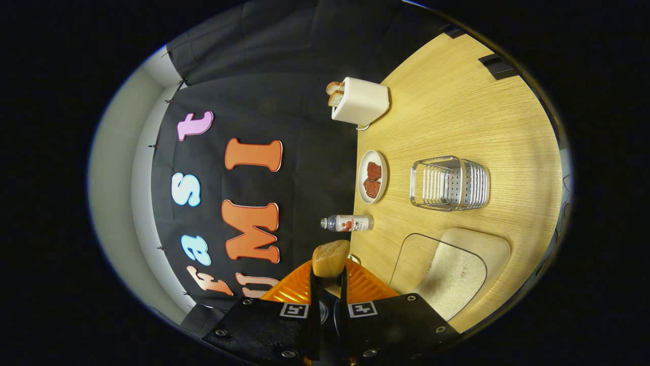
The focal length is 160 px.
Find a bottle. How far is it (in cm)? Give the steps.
Position in the image: (348, 222)
Edge pixels: (320, 223), (372, 223)
Span in pixels = 372 - 320 = 52 px
Real span ~ 18.8 cm
Depth = focal length * real span / span in pixels = 160 * 18.8 / 52 = 57.8 cm
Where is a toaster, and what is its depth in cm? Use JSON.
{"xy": [360, 101], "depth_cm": 42.1}
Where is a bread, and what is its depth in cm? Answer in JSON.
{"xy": [331, 258], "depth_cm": 10.5}
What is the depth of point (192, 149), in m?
0.651
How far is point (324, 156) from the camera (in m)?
0.792
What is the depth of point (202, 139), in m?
0.661
